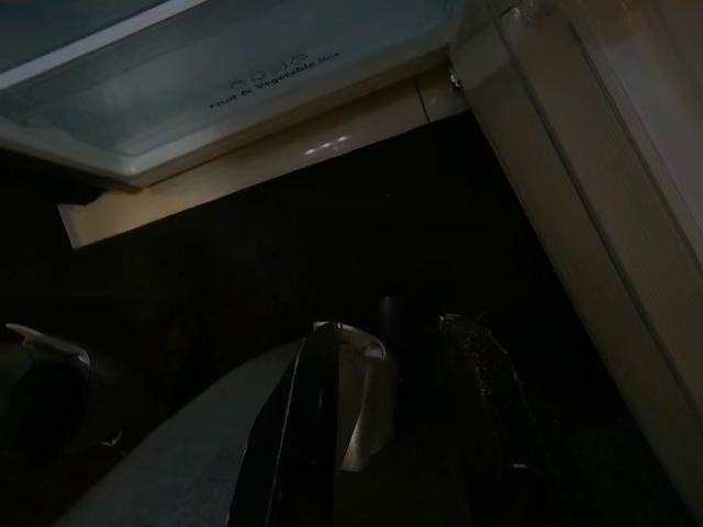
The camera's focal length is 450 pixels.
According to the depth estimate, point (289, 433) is 2.8 in from the camera.
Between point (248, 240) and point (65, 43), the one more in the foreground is point (65, 43).
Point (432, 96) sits 26.2 in from the camera.
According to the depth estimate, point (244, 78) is 20.6 in from the camera.
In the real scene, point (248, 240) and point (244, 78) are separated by 9.6 in, point to point.
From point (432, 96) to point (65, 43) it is 18.7 in.
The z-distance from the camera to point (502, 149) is 21.5 in.
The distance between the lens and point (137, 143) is 22.8 in.
